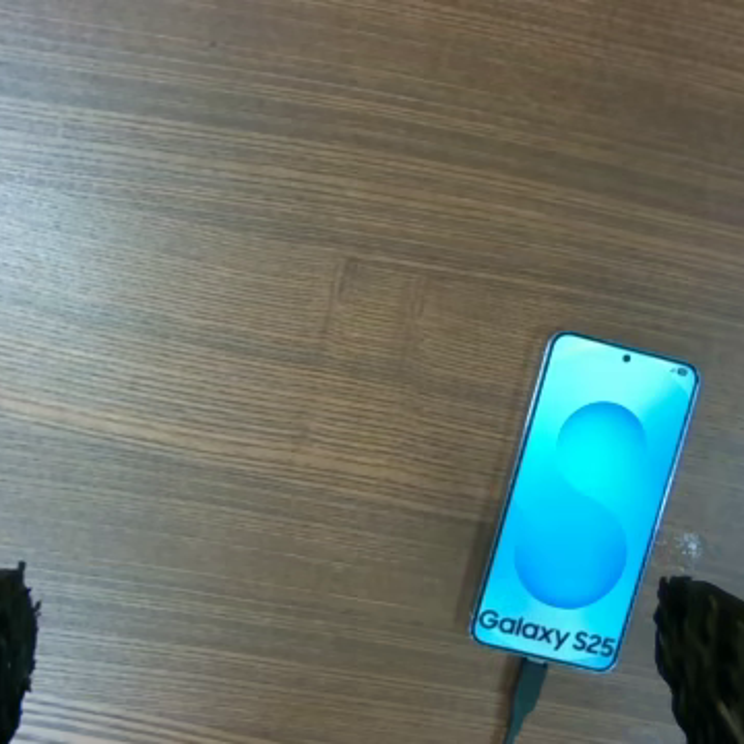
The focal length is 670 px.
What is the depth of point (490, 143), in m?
0.296
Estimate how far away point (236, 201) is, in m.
0.292
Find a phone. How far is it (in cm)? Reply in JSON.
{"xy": [616, 391], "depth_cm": 29.7}
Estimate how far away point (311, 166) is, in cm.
29.2
